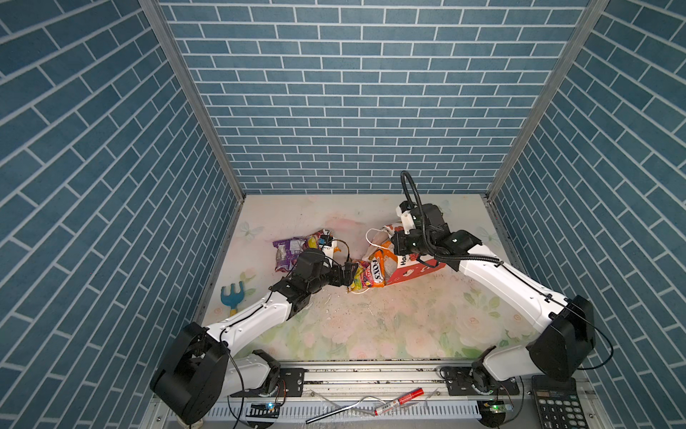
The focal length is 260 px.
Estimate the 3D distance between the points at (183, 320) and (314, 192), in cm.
71.9
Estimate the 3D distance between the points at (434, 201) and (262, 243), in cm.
79.0
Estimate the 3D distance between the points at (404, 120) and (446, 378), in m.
0.863
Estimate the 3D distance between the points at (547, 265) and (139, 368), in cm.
127.2
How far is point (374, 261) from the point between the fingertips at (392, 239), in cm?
15.4
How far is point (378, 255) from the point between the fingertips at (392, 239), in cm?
16.1
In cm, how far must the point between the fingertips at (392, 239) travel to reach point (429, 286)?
26.9
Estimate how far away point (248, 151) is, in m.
1.104
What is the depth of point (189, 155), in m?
0.913
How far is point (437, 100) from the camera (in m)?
0.936
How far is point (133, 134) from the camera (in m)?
0.685
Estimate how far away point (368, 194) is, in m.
1.260
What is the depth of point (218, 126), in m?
1.016
